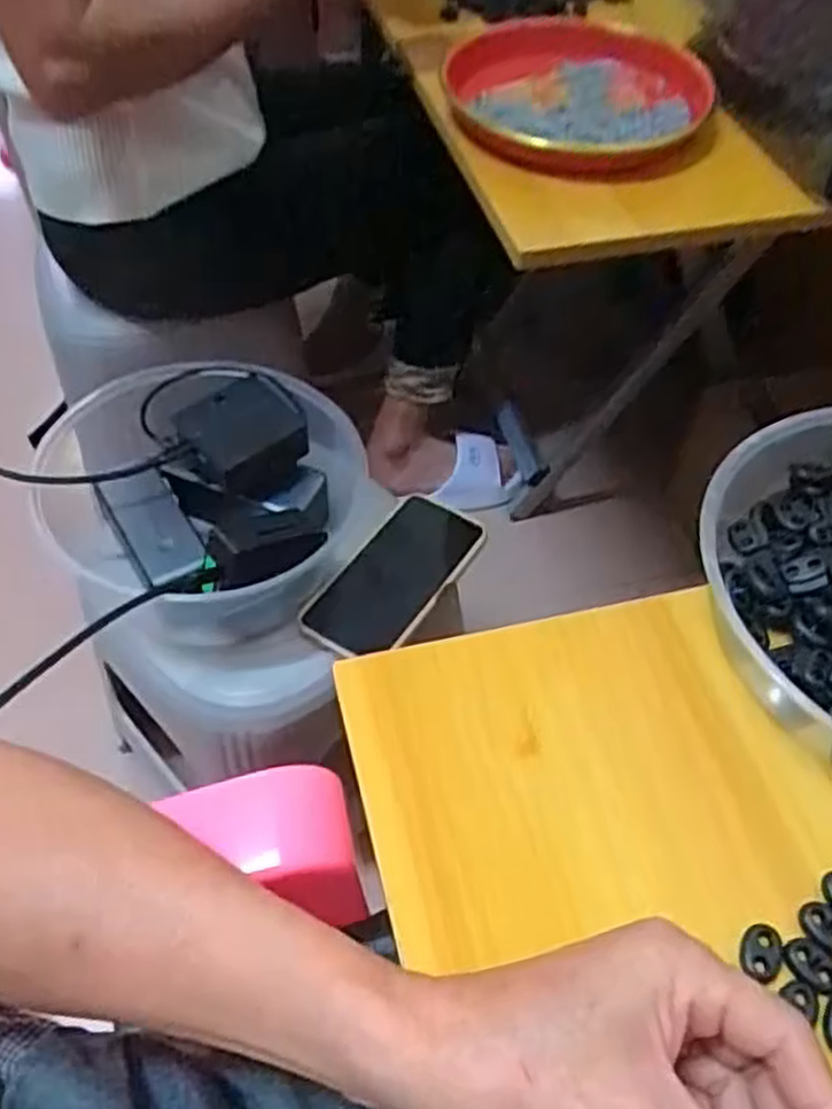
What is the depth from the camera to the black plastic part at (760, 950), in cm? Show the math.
Edges: (763, 924), (763, 984)
Real span across the view ≈ 2.3 cm
Apparent span = 984 - 924 = 60 px
Focal length ≈ 860 px
Distance from the camera = focal length * real span / apparent span = 860 * 2.3 / 60 = 33.0 cm
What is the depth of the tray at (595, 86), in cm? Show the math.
Edges: (443, 83), (715, 91)
Real span across the view ≈ 24.1 cm
Apparent span = sqrt((715 - 443)^2 + (91 - 83)^2) = 272 px
Distance from the camera = focal length * real span / apparent span = 860 * 24.1 / 272 = 76.2 cm
